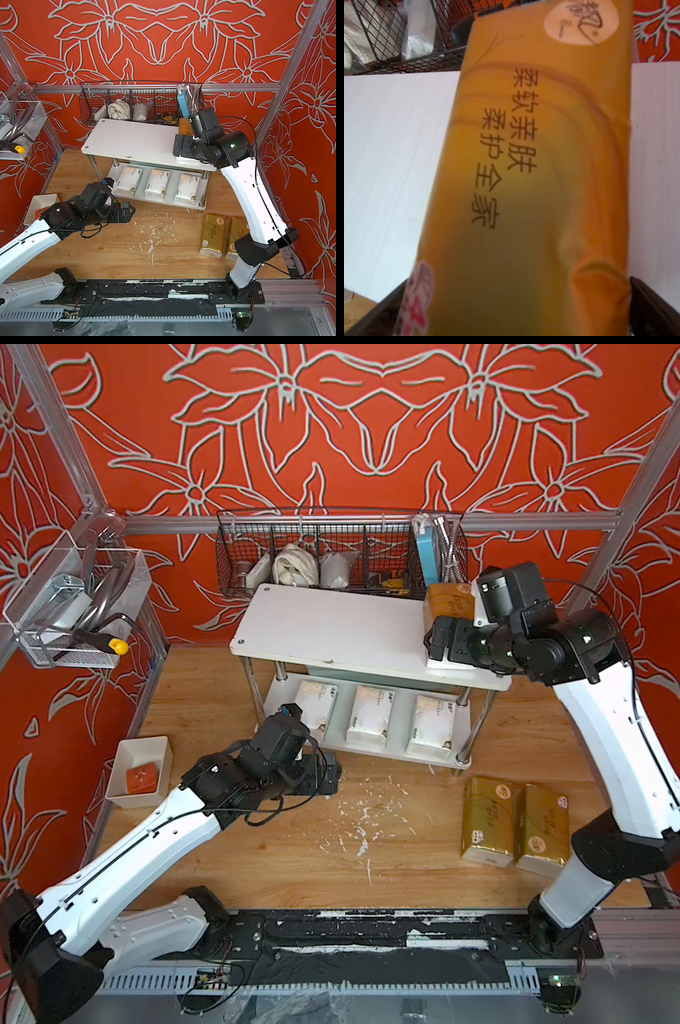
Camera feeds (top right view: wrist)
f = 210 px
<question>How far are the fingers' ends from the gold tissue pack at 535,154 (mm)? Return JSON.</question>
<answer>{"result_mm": 61}</answer>
